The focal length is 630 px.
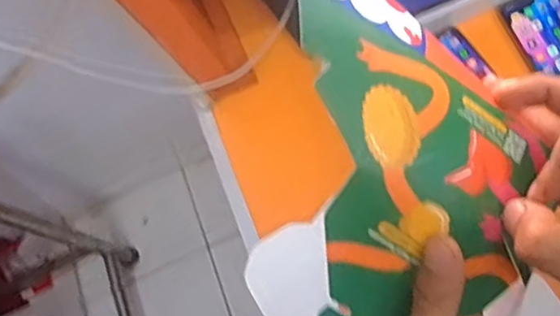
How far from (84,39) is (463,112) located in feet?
2.199

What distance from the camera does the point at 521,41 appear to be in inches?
26.73

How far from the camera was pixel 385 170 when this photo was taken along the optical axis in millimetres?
247

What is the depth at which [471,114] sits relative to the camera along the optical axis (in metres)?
0.266

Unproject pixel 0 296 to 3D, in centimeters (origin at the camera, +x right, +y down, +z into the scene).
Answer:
(-63.6, 31.8, 173.9)

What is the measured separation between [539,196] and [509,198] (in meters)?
0.015

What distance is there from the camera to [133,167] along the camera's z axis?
160.2cm

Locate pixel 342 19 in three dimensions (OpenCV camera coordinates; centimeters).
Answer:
(2.6, -5.7, 25.4)

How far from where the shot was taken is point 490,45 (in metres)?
0.692

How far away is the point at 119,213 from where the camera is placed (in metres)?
1.710

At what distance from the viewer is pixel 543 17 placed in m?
0.679

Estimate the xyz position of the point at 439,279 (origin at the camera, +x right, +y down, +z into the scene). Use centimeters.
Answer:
(6.6, 4.9, 25.6)

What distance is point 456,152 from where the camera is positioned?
0.853ft

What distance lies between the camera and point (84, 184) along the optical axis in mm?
1610

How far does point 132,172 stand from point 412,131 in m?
1.418
